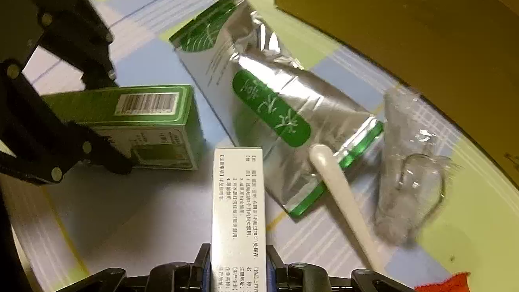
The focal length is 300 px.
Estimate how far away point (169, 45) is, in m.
0.259
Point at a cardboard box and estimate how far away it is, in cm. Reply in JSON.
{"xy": [415, 27], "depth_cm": 17.9}
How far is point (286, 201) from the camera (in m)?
0.182
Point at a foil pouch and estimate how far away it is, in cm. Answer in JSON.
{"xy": [278, 106], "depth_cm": 17.4}
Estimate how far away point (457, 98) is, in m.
0.190
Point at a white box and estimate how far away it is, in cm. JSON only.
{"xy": [240, 224], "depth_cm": 12.3}
